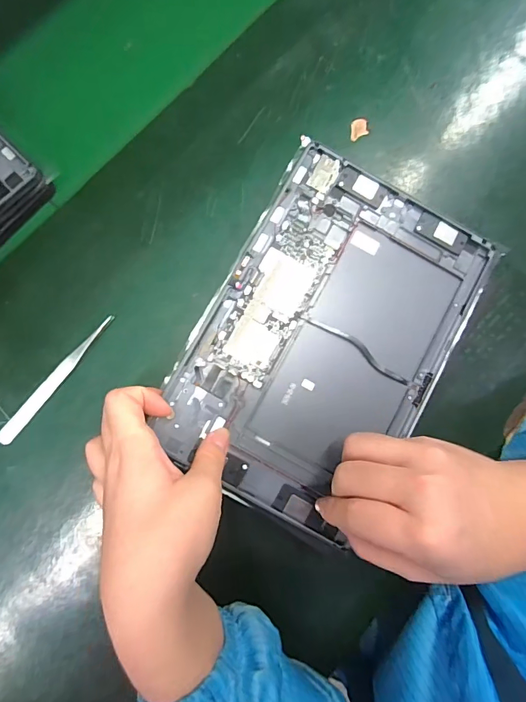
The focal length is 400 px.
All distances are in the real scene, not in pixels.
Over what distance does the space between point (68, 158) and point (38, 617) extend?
1.085 ft

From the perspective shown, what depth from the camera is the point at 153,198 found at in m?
0.31

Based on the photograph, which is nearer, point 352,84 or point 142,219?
point 142,219

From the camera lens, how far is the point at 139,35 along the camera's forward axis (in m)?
0.35

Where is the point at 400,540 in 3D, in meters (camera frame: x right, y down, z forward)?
(0.069, 0.095, 0.204)

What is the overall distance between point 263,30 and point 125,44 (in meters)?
0.12

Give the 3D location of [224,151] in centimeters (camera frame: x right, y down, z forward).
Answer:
(-3.0, -15.7, 31.9)

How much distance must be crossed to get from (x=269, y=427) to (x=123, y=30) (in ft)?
1.17

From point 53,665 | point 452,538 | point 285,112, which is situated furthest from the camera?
point 285,112

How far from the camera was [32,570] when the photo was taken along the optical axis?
28.0cm

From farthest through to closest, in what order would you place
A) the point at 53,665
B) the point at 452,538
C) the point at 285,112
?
1. the point at 285,112
2. the point at 53,665
3. the point at 452,538

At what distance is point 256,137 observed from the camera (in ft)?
1.06

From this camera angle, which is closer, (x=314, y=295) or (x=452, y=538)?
(x=452, y=538)

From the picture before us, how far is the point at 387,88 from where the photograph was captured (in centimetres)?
34.1

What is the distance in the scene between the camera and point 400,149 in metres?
0.34

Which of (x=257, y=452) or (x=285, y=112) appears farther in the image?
(x=285, y=112)

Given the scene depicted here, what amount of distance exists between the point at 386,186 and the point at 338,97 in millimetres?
97

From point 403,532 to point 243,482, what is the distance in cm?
11.0

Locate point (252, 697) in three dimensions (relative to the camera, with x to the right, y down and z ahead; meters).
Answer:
(-0.005, 0.175, 0.205)

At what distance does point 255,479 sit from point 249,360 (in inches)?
3.22

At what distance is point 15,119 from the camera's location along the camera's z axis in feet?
1.00

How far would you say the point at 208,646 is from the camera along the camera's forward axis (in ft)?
0.69

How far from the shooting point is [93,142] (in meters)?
0.32
